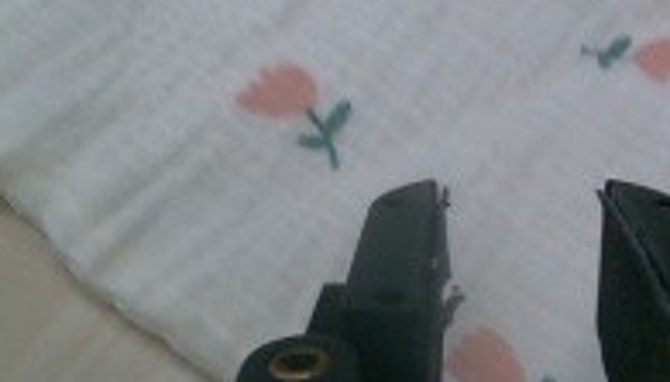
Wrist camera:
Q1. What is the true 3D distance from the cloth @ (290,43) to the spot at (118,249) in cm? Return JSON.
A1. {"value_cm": 6.3}

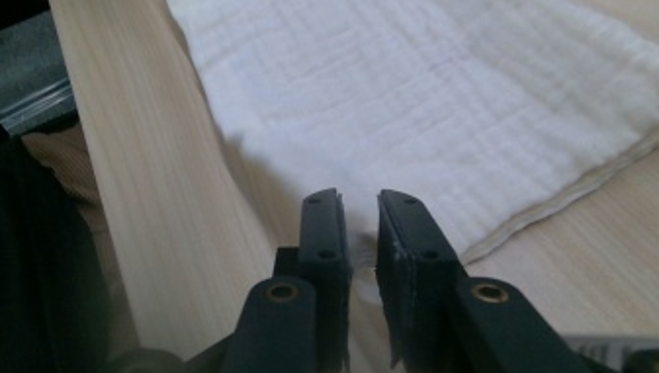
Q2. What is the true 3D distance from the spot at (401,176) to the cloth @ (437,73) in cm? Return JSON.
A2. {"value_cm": 5.4}

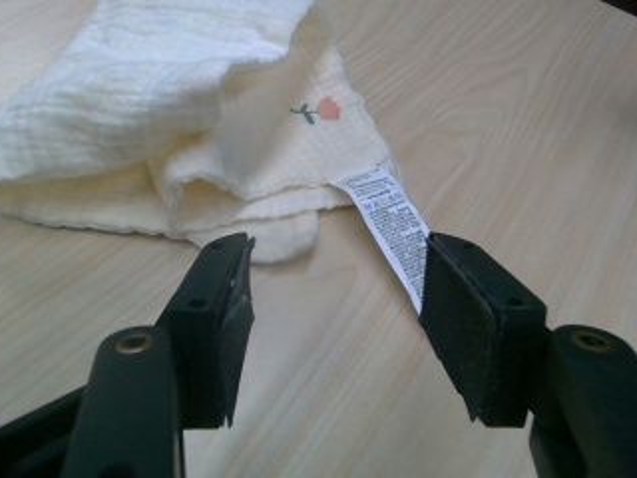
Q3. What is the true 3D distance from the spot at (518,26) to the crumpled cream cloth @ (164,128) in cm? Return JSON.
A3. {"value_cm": 34.0}

